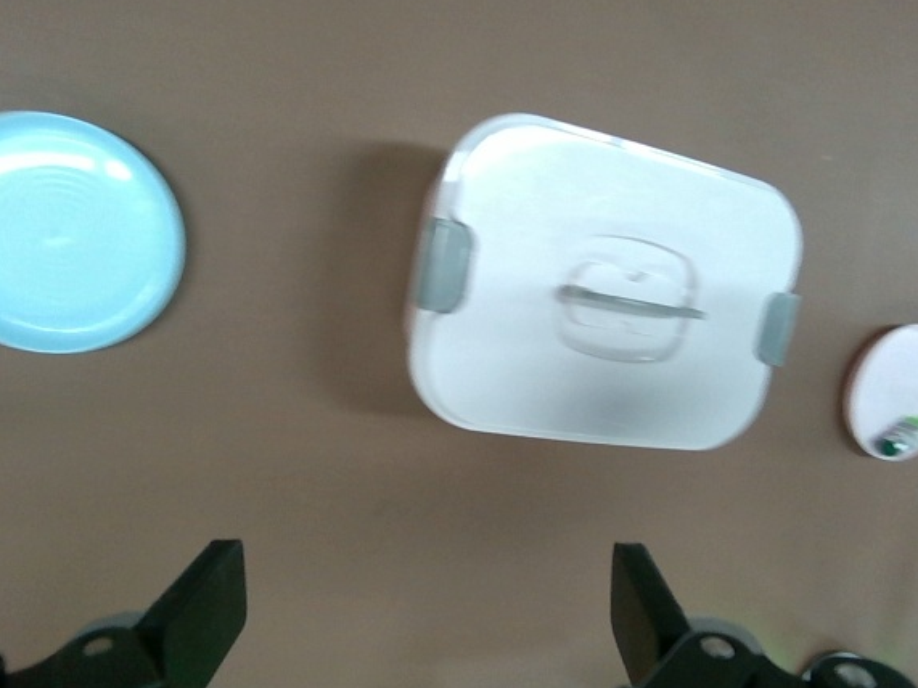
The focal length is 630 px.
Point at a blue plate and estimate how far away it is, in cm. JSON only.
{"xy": [66, 238], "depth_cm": 49.3}
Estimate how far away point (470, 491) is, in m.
0.66
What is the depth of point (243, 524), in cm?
58.8
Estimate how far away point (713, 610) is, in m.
0.80
